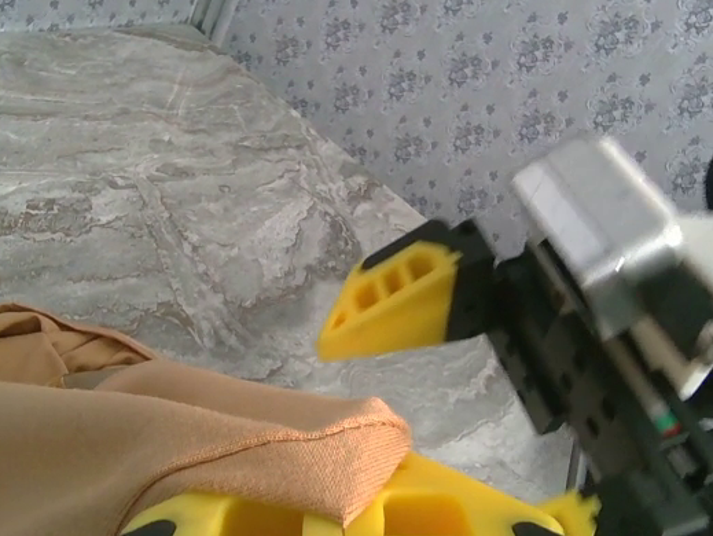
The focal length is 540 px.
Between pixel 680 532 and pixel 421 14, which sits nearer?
pixel 680 532

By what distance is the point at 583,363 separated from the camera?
176mm

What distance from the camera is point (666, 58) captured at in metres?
0.594

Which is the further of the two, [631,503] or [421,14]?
[421,14]

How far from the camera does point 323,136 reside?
2.371ft

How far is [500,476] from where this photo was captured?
1.548ft

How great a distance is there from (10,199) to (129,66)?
0.269 metres

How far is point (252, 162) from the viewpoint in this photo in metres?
0.596

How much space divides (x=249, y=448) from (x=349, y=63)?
743mm

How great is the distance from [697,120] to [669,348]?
57.7 centimetres

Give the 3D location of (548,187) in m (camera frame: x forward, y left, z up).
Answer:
(0.137, -0.048, 0.020)

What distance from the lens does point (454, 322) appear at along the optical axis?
0.758 feet

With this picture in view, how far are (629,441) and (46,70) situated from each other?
584 millimetres

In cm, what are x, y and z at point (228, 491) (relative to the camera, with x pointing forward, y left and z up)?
(7.0, 1.7, -2.9)

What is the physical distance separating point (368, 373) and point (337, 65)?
476 millimetres

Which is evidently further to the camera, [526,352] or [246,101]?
[246,101]

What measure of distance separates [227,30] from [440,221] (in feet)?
2.374

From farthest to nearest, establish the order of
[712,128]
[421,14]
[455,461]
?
[421,14], [712,128], [455,461]

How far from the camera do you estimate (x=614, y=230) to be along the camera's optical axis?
0.125 m

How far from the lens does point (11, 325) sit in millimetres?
290

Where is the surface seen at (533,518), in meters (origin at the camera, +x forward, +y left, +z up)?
(0.065, -0.021, -0.030)

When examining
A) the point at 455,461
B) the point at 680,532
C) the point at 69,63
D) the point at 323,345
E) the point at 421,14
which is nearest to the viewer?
the point at 680,532

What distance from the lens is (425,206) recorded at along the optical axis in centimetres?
78.6
